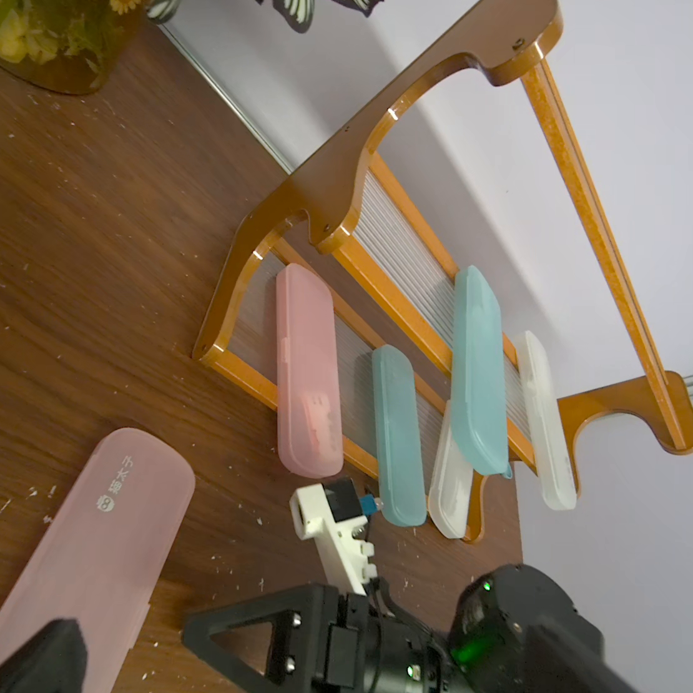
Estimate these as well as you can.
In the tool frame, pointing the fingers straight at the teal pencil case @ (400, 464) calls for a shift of 10.3 cm to the right and 21.8 cm down.
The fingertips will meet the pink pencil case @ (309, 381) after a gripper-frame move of 0.6 cm to the left, 9.6 cm down and 32.1 cm forward.
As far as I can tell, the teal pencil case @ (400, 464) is 51.2 cm from the camera.
